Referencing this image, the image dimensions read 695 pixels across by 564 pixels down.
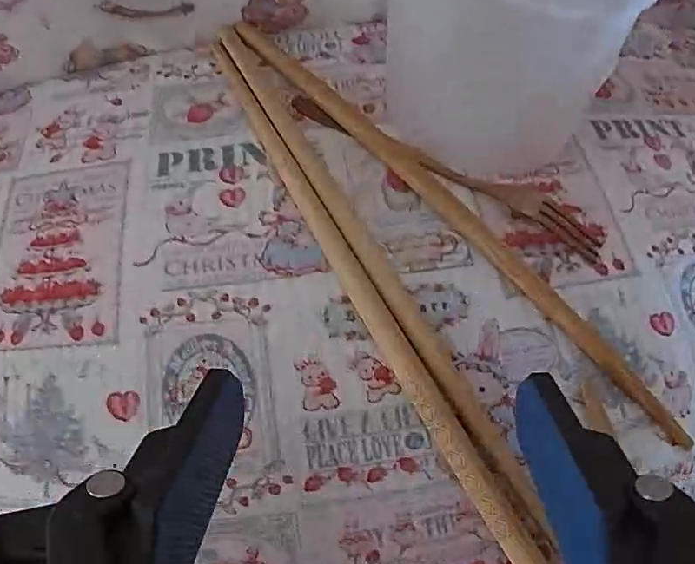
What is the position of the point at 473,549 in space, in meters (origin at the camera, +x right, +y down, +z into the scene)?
(0.033, 0.074, 0.130)

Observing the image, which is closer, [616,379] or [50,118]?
[616,379]

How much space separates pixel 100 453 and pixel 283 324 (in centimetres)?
6.9

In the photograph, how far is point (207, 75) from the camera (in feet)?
0.681

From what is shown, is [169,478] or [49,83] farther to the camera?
[49,83]

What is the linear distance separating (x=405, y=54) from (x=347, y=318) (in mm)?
89

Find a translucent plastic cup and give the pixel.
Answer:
(517,28)

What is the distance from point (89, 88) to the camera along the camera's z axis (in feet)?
0.667

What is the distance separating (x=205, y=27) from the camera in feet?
0.677

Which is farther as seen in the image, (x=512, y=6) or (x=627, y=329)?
(x=627, y=329)

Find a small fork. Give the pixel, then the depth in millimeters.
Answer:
(560,219), 178 millimeters

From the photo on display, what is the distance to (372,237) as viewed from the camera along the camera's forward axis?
174mm

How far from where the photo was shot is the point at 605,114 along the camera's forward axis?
0.206m

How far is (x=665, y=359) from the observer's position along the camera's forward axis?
0.511 ft

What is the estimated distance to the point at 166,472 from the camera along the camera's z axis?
0.082m

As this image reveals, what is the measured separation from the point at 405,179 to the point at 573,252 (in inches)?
2.55

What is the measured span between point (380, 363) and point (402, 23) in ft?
0.348

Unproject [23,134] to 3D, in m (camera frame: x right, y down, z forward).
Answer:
(-0.140, -0.060, 0.192)

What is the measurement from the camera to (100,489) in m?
0.076
